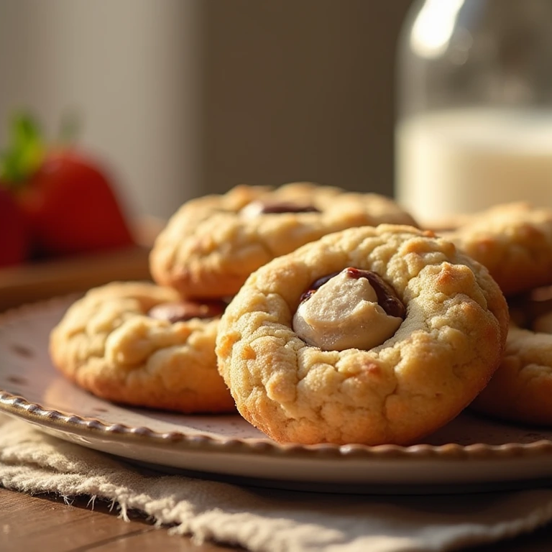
Estimate the real-world distance between the spot at (331, 307) and the milk in glass at (515, 164). I need it in inches.
Answer:
9.4 in
depth from camera for the spot at (401, 414)
I need it in inches.
Answer:
13.5 in
Can you tell me whether the milk in glass at (515, 164) or the ceramic plate at (426, 464) is closer to the camera?
Answer:
the ceramic plate
How far away does the stack of cookies at (376, 323) sit from the point where this was shot in inches?
Answer:
14.0 in
What's the range from the camera to the golden brown cookie at (362, 338) in inches?
Answer:
14.0 in
Camera-to-spot at (77, 226) range in inches?
Answer:
22.1 in
Give the depth of the spot at (331, 307) relative to the camera. I need it in inches.
Answer:
14.1 in
